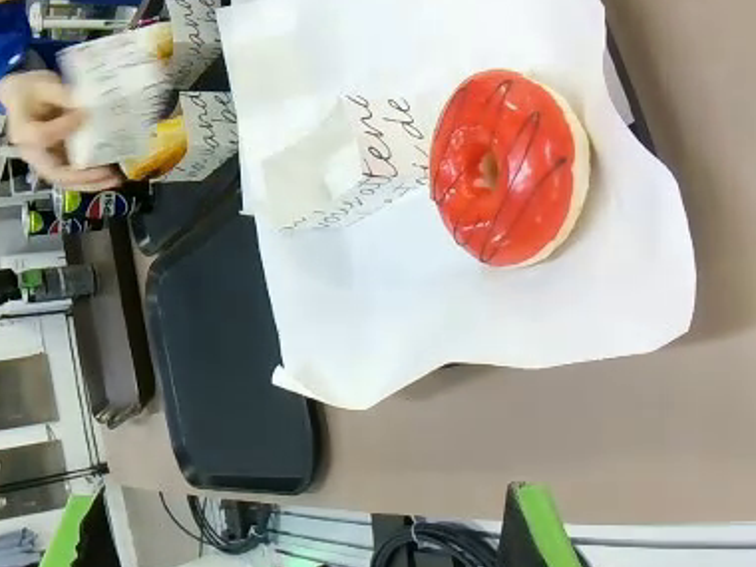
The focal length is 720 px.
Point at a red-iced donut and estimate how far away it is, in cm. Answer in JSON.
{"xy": [512, 146], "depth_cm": 31.3}
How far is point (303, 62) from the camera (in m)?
0.487
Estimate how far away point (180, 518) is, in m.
1.119
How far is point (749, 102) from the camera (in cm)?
24.5
